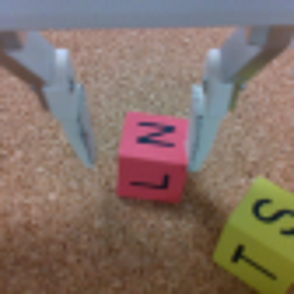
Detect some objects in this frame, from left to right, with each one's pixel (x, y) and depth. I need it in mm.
- red letter cube: [152, 148], 180 mm
- yellow letter cube: [257, 243], 156 mm

